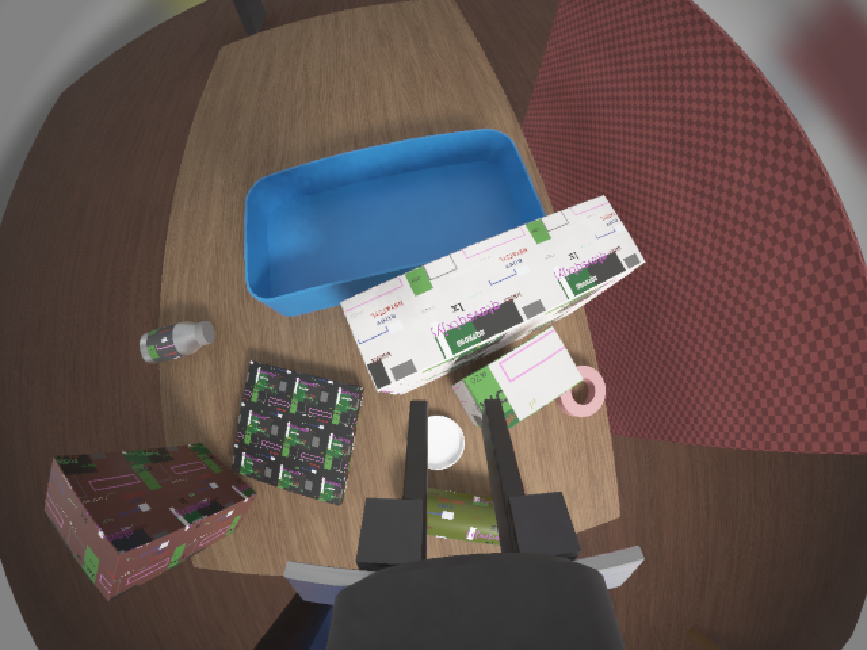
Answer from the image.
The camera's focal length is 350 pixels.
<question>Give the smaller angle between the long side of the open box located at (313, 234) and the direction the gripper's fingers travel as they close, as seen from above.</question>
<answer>Approx. 13 deg.</answer>
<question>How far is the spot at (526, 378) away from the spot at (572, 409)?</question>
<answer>Approx. 160 mm.</answer>
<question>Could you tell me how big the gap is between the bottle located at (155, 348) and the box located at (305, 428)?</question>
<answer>Approx. 68 mm.</answer>
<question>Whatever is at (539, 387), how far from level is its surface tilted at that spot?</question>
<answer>Approx. 0 deg.</answer>
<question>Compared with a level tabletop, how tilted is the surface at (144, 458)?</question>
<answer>Approx. 90 deg.</answer>
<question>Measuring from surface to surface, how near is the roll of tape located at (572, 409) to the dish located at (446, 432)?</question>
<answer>Approx. 117 mm.</answer>
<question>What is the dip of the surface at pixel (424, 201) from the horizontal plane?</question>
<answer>Approx. 0 deg.</answer>
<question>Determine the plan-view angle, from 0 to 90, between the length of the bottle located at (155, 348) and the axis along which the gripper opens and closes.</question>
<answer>Approx. 12 deg.</answer>
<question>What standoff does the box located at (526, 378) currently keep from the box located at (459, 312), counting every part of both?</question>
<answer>Approx. 9 mm.</answer>
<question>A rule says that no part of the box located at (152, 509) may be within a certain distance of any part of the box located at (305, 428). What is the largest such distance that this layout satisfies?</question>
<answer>Approx. 11 mm.</answer>
